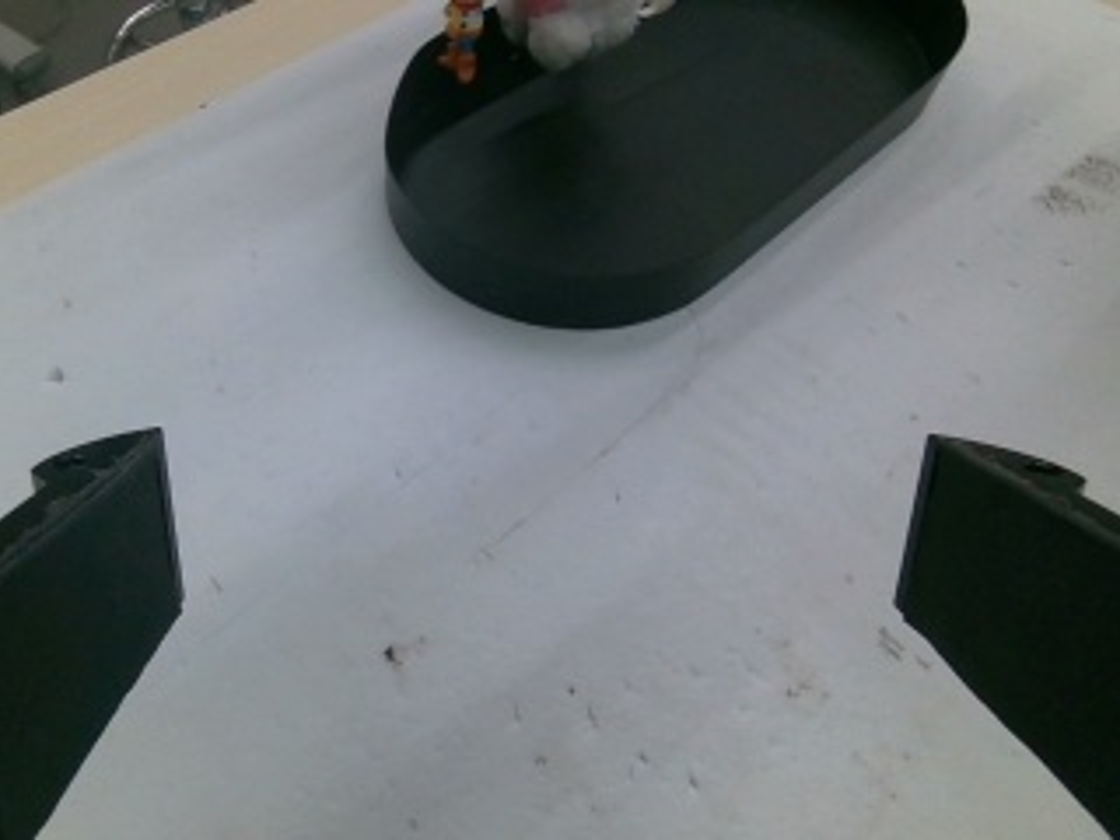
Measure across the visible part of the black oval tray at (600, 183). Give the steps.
Physical span ≈ 20.0 cm
Edges: (391, 178), (873, 151)
Span in the image = √((873 - 391)² + (178 - 151)²) = 483 px
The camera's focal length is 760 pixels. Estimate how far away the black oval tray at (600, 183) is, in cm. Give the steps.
Depth = focal length × physical span / span in the image = 760 × 20.0 / 483 = 31.5 cm
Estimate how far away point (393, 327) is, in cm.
27.9
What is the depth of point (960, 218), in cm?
31.4
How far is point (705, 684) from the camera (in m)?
0.216
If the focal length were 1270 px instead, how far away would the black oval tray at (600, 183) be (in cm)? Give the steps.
Depth = focal length × physical span / span in the image = 1270 × 20.0 / 483 = 52.6 cm
